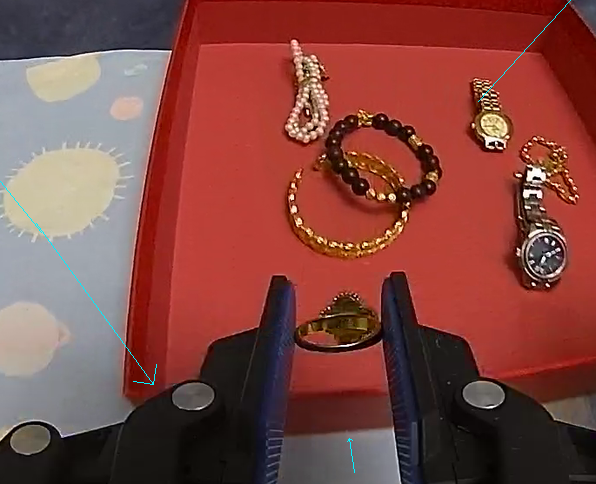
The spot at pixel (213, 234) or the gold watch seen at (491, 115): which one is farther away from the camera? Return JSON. {"answer": "gold watch seen at (491, 115)"}
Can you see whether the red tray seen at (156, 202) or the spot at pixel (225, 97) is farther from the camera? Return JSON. {"answer": "spot at pixel (225, 97)"}
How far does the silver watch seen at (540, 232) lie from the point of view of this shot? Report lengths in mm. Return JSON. {"answer_mm": 227}
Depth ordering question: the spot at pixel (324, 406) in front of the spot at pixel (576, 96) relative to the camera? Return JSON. {"answer": true}
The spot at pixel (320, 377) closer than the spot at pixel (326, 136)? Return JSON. {"answer": true}
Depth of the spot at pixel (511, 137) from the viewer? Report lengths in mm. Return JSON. {"answer_mm": 276}
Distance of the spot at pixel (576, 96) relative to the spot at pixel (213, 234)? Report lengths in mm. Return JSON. {"answer_mm": 235}
